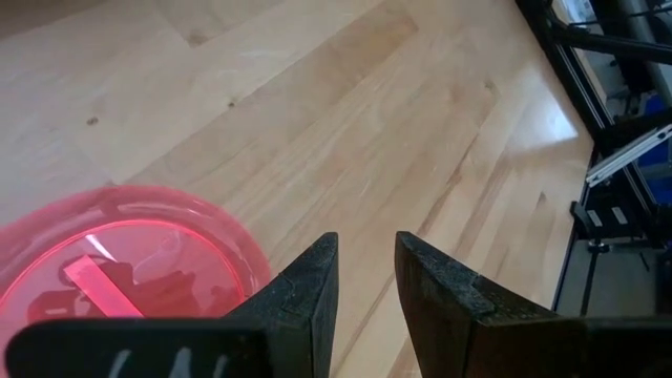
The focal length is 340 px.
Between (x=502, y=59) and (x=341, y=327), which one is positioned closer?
(x=341, y=327)

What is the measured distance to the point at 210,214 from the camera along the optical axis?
8.48 inches

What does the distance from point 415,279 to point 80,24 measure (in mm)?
235

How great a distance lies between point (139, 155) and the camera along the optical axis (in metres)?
0.200

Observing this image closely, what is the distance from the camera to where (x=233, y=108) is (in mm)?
239

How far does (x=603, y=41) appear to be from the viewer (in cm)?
53.4

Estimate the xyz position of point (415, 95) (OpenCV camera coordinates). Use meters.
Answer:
(0.080, -0.102, 0.356)

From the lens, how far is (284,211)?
0.245 m

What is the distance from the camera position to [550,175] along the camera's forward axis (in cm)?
49.9

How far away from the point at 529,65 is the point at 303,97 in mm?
435

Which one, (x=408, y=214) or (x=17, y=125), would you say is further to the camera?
(x=408, y=214)

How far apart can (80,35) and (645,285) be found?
12.343 feet

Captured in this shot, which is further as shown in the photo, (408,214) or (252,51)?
(408,214)

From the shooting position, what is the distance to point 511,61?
50.2 centimetres

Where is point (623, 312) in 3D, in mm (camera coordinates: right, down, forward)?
(2040, 860, 2411)

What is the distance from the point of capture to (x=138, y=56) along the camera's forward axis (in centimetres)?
21.0

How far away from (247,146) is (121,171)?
7.9 cm
